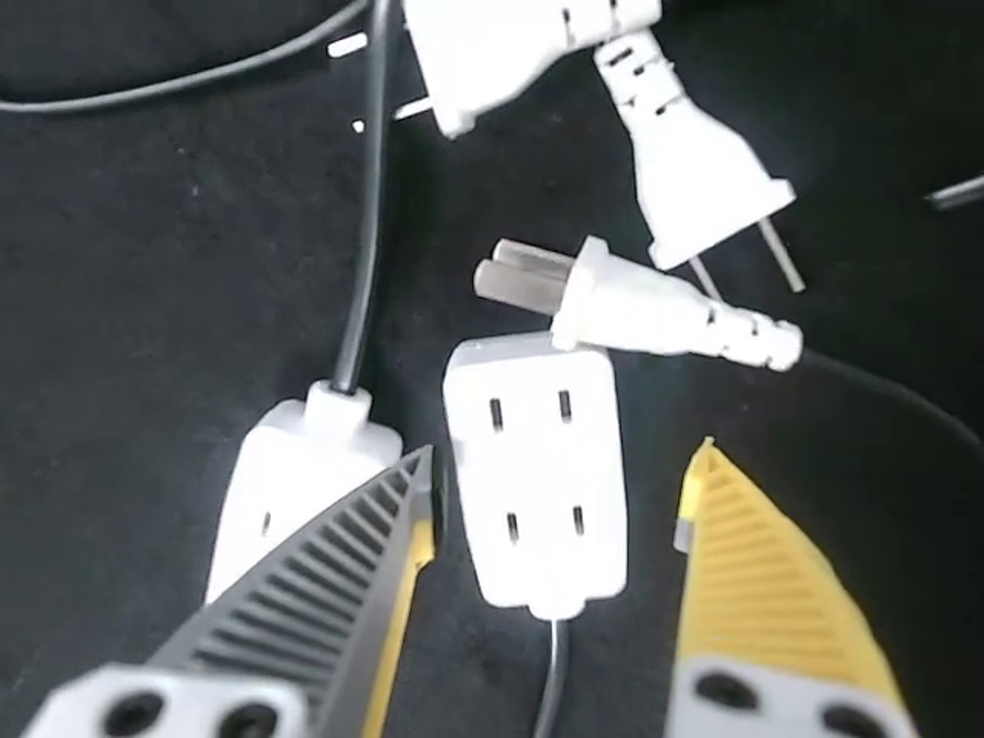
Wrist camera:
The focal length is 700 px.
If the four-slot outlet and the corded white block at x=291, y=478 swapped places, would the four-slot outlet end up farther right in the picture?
No.
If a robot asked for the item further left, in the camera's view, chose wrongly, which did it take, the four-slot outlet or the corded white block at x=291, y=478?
The four-slot outlet.
